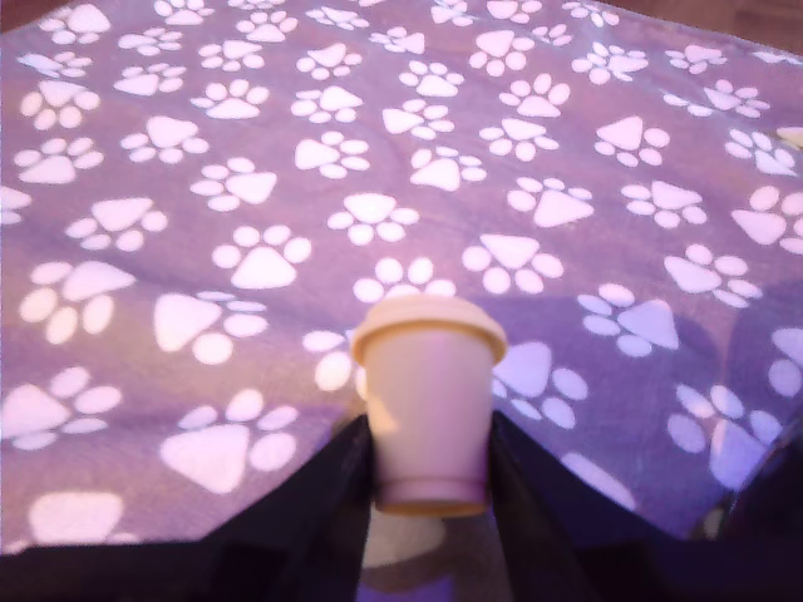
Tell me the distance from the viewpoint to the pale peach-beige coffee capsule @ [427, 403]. around 113 mm
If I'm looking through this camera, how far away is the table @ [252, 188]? around 224 mm
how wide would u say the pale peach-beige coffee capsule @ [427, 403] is around 26 mm
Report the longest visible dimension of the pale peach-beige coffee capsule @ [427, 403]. around 44 mm
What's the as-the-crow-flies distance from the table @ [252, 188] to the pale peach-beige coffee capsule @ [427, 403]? around 143 mm
